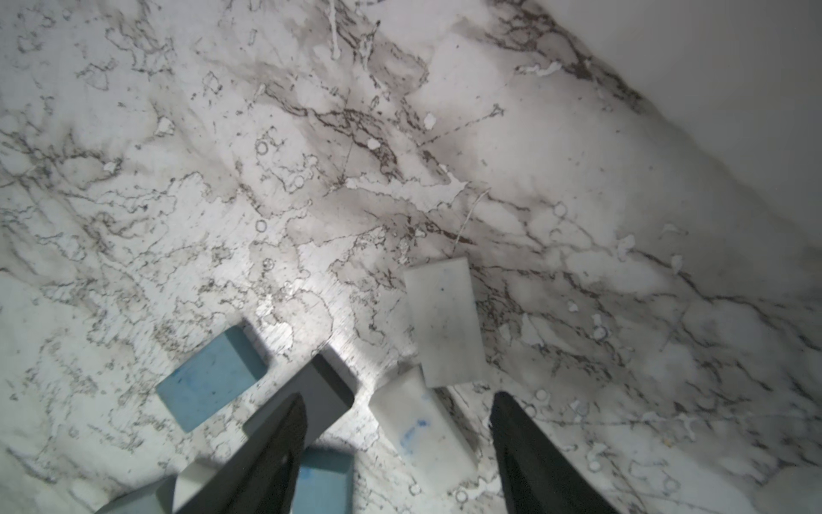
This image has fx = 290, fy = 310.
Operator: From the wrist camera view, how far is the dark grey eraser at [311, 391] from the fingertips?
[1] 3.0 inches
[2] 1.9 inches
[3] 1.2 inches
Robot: [2]
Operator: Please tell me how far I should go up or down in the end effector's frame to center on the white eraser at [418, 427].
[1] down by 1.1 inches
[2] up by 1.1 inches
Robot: [1]
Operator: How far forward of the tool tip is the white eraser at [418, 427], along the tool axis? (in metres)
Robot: 0.014 metres.
